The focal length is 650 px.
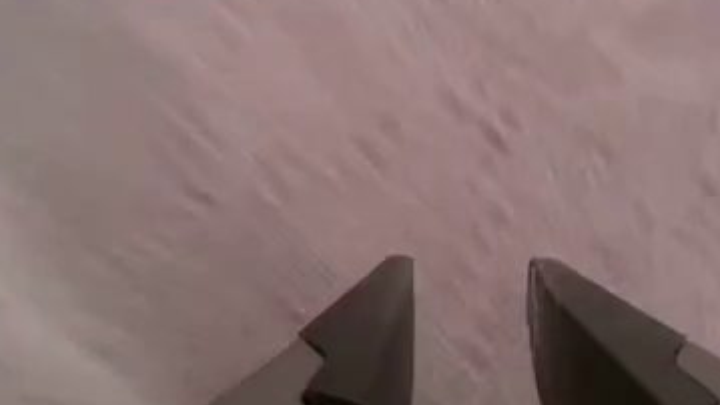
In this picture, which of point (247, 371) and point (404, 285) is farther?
point (247, 371)

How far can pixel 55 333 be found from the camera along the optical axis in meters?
0.147

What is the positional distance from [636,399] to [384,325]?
1.15 inches

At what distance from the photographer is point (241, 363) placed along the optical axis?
14.2 centimetres

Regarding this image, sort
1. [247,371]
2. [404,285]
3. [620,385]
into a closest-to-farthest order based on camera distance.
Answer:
[620,385] → [404,285] → [247,371]

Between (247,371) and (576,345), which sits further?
(247,371)

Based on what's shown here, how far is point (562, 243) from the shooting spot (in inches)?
5.62

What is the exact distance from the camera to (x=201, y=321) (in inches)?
5.71

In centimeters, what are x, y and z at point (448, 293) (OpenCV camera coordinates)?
(2.0, 2.0, 14.2)

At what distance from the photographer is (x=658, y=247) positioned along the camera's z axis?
141mm

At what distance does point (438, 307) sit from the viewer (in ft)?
0.465

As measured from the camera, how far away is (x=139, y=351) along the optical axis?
0.474 feet

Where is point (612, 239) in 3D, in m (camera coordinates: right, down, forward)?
(0.057, 0.008, 0.142)

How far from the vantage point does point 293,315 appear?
5.66 inches

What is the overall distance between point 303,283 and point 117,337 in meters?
0.042

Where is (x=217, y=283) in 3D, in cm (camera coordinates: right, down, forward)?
(-3.1, 1.8, 14.7)

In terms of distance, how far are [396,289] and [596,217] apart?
72 millimetres

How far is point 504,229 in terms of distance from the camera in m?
0.144

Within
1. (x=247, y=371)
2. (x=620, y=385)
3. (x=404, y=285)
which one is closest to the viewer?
(x=620, y=385)

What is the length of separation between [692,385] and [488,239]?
0.083 m

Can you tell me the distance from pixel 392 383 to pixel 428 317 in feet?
0.209
